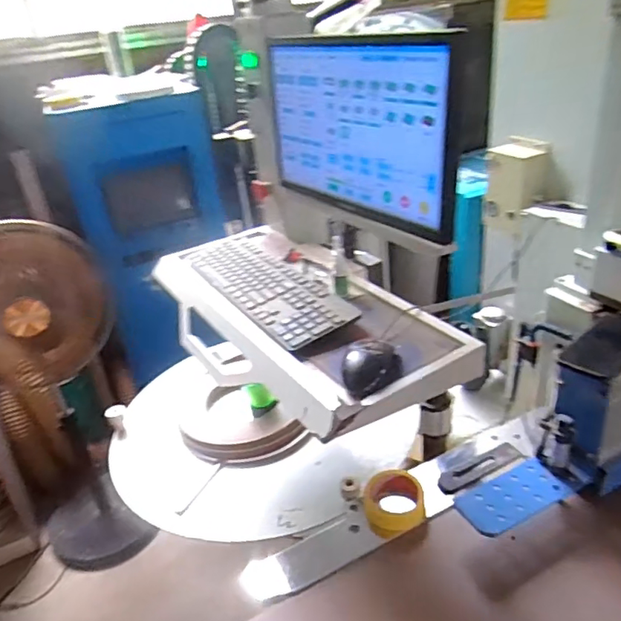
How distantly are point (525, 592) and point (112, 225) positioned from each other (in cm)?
146.8

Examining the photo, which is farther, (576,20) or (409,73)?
(576,20)

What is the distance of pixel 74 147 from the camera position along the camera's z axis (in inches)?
60.87

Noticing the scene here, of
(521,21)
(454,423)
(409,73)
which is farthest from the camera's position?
(454,423)

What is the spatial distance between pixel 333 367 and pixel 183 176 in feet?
3.81

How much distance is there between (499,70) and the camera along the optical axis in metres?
1.28

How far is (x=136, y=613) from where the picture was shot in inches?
67.58

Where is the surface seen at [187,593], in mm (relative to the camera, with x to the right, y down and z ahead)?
(-388, 894, 1707)

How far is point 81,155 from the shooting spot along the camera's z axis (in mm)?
1564

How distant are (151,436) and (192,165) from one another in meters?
0.88

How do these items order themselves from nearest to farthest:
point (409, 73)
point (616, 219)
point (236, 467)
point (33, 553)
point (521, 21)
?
point (409, 73)
point (616, 219)
point (236, 467)
point (521, 21)
point (33, 553)

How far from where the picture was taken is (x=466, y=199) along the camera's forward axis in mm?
2317

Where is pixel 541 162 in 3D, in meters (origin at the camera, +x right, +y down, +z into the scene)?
(0.524, -0.337, 1.229)

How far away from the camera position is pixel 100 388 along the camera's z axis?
2410mm

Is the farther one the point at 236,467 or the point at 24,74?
the point at 24,74

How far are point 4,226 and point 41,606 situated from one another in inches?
50.98

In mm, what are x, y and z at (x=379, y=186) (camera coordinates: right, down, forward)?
(104, -185, 811)

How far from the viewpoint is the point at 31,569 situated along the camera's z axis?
6.415 ft

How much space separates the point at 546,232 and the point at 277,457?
750 mm

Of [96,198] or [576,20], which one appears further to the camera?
[96,198]

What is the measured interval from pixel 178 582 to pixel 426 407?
1.13 meters

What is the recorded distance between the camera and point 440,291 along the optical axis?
2.73 m

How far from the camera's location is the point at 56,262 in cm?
204.6
